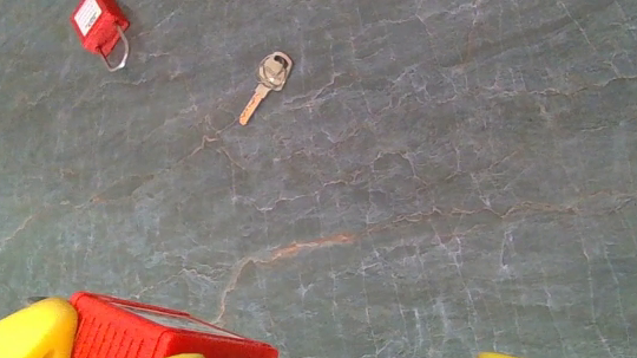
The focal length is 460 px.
> The small metal key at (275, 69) doesn't move. Which way, right or left, does the red padlock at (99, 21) need to travel in the image to reach it? Answer in JSON.
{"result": "right"}
> If the fingers spread to 1.7 cm, is the red padlock too wide for them? Answer in JSON.
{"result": true}
